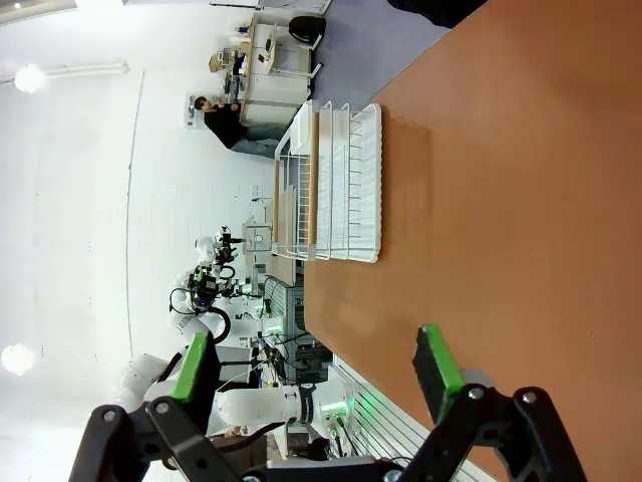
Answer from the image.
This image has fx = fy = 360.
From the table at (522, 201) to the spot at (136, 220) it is 4.944 m.
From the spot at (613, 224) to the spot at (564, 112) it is 0.122 m.
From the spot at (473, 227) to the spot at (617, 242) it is 0.204 m.
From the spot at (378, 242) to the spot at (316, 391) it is 0.591 m.
